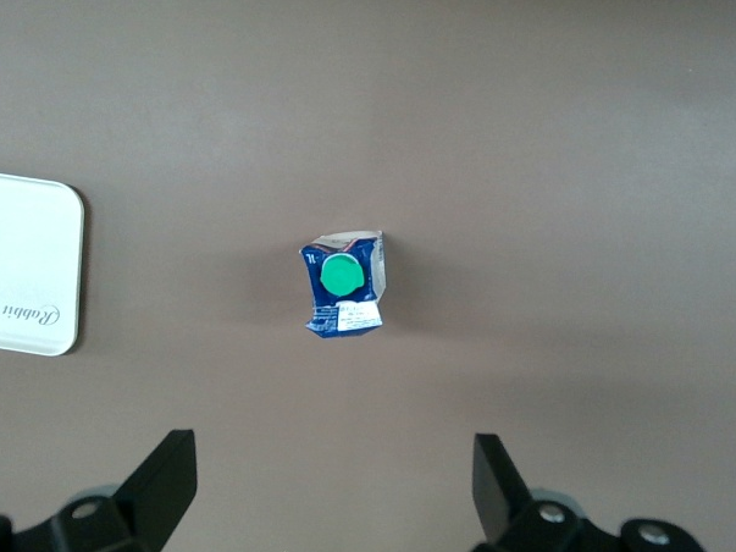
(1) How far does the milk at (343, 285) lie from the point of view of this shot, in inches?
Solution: 14.8 in
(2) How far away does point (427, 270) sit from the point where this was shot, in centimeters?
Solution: 57.0 cm
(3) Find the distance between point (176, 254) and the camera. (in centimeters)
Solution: 58.4 cm
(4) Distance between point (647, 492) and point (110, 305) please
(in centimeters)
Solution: 72.3 cm
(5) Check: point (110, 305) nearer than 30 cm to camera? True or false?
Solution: false
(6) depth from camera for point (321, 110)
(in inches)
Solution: 21.7 in
